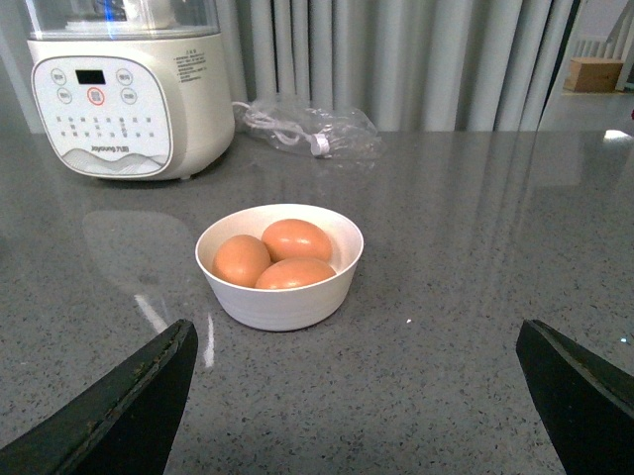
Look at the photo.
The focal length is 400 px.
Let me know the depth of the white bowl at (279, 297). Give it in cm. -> 23.5 cm
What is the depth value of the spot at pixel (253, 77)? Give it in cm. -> 67.4 cm
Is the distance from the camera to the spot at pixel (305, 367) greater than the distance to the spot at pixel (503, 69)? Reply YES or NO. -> NO
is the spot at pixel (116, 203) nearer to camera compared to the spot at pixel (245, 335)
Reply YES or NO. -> NO
